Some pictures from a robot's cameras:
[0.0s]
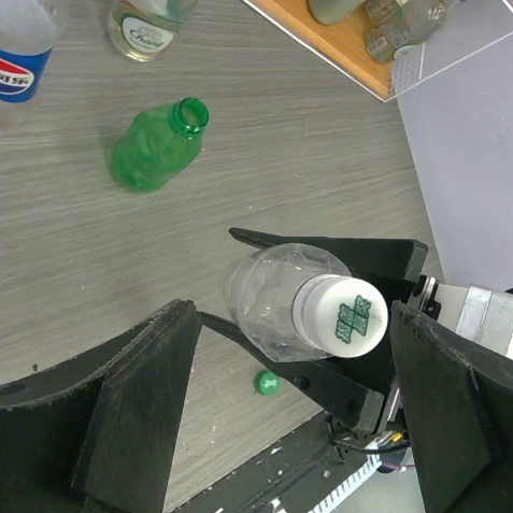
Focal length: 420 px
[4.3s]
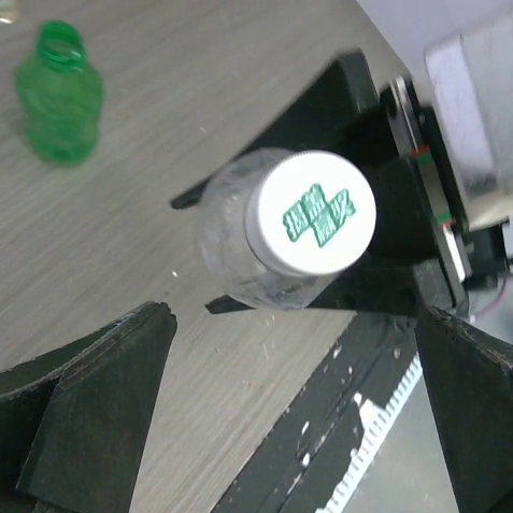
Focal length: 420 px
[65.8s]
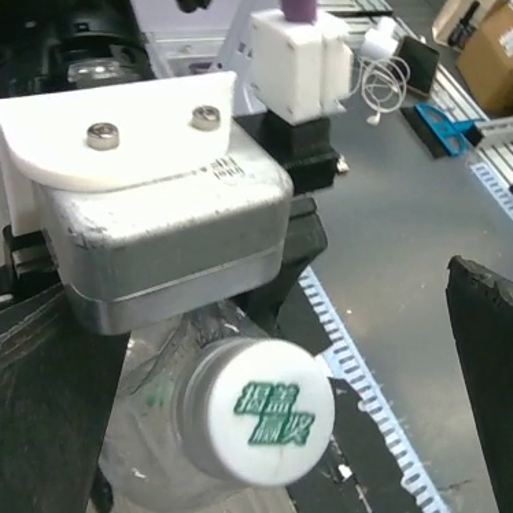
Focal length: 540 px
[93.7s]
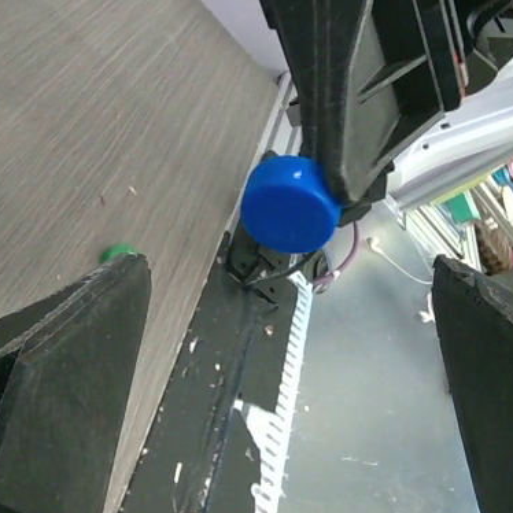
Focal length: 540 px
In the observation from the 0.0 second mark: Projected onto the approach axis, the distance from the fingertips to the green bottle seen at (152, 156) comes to 229 mm.
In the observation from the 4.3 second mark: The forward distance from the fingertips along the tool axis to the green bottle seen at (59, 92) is 209 mm.
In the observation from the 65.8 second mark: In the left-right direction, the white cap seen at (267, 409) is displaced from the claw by 4 mm left.
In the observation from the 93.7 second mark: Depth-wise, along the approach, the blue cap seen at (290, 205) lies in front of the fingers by 17 mm.
